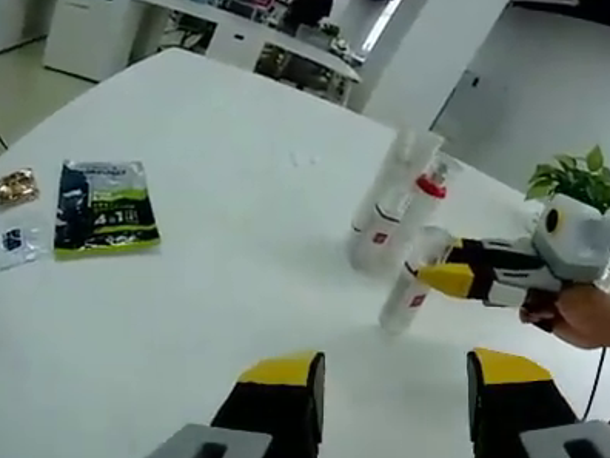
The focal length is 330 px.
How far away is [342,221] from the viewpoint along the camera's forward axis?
0.485 m

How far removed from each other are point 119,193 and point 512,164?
314.2cm

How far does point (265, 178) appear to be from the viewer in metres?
0.493

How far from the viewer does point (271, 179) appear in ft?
1.640

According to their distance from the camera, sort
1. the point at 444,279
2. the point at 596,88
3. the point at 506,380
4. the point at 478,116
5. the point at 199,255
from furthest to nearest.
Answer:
the point at 478,116, the point at 596,88, the point at 199,255, the point at 444,279, the point at 506,380

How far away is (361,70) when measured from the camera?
294.2 centimetres

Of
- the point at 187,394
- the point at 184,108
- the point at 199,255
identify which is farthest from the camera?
the point at 184,108

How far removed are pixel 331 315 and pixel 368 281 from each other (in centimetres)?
8.8

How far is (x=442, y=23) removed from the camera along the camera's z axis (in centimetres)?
221.2

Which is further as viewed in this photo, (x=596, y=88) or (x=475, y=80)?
(x=475, y=80)

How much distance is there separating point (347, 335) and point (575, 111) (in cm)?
297.6

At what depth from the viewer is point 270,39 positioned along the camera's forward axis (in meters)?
2.163

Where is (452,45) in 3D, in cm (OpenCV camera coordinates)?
(122.1, -163.7, 233.3)

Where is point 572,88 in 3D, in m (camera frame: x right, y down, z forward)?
(2.319, -1.267, 1.974)

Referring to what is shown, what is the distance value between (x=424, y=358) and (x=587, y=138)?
9.033 feet

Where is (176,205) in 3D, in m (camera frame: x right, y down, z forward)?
(-0.152, -0.024, 0.360)

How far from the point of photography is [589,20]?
1738mm

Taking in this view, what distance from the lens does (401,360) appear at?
30.2 cm

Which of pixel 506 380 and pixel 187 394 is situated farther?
pixel 187 394

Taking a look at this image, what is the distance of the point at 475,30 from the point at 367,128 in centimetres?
227.5

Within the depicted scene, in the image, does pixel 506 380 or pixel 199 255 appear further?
pixel 199 255

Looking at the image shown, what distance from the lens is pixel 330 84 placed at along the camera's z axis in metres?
3.332

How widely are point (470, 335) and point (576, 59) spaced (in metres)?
3.209
